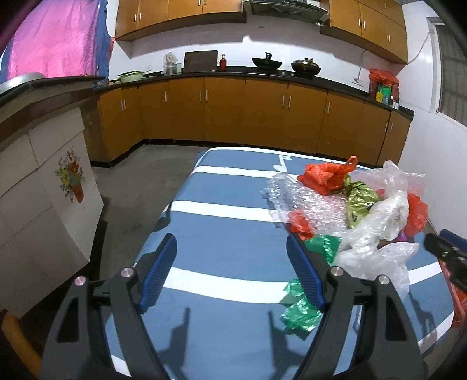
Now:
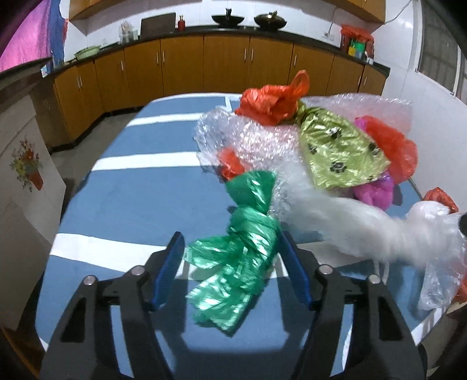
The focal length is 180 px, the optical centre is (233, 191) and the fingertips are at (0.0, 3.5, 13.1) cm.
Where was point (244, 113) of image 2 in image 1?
[307, 183]
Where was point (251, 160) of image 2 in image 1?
[316, 225]
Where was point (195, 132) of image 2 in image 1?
[267, 193]
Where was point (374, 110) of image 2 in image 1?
[399, 183]
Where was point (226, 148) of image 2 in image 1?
[298, 213]
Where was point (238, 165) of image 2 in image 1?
[307, 227]
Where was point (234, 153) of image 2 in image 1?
[305, 218]
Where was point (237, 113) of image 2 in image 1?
[300, 181]
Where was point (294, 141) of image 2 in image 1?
[343, 210]
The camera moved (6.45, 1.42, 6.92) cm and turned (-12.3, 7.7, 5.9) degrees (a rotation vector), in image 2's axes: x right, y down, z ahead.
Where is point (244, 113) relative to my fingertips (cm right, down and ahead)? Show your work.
Same point in image 1: (307, 183)
Lens distortion: too large to triangulate
Estimated depth: about 20.8 cm
Right of the camera: about 1.4 cm
Down from the camera: about -9.7 cm
From the fingertips = (right, down, depth) - fingertips = (1.4, -9.7, 20.8) - (0.0, 3.5, 13.1) = (1.4, -13.2, 7.7) cm
Would the fingertips close on that exact spot? no
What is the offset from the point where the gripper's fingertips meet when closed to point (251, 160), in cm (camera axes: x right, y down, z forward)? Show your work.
Same point in image 1: (316, 225)
Lens distortion: too large to triangulate
Estimated depth: about 16.3 cm
Right of the camera = (x - centre x) * depth / focal length = (251 - 233) * 16.3 / 180 = 1.6 cm
Down from the camera = (y - centre y) * depth / focal length = (160 - 191) * 16.3 / 180 = -2.8 cm
From the fingertips = (right, down, depth) - fingertips = (1.6, -2.8, 16.3) - (0.0, 3.5, 13.1) = (1.6, -6.3, 3.2) cm
Would the fingertips close on that exact spot? no
